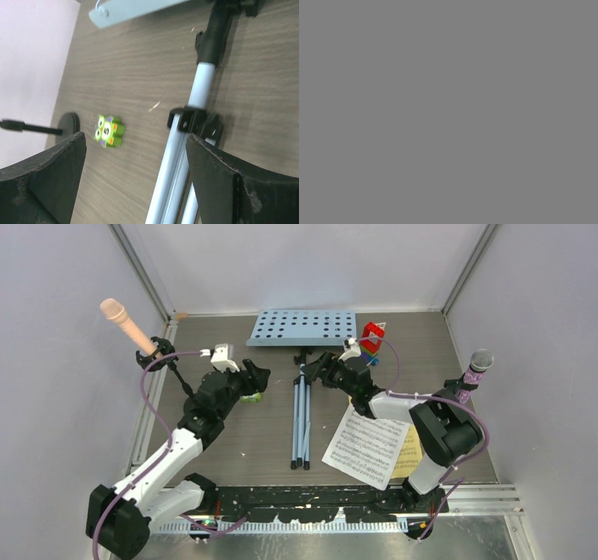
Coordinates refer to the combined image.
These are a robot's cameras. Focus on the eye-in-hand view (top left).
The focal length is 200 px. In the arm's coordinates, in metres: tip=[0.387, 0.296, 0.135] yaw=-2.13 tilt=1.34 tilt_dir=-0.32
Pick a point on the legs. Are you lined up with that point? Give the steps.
Legs: pixel (178, 168)
Going straight down, the gripper lands at: (212, 156)
Offset right in the image ≈ -0.035 m
Offset up in the image ≈ -0.011 m
Image right, in the arm's axes = (cos(yaw), sin(yaw)) = (cos(-2.13), sin(-2.13)) = (-0.531, -0.848)
Image up, in the arm's axes = (-sin(yaw), cos(yaw)) = (0.848, -0.531)
Move = offset right × image right + offset up × image up = -0.035 × (-0.531, -0.848) + (-0.011) × (0.848, -0.531) = (0.009, 0.036) m
New position = tip + move = (0.387, 0.296) + (0.009, 0.036) = (0.396, 0.332) m
Length of the move = √(0.009² + 0.036²) = 0.037 m
Lined up (within 0.02 m)? 0.037 ≥ 0.02, so no
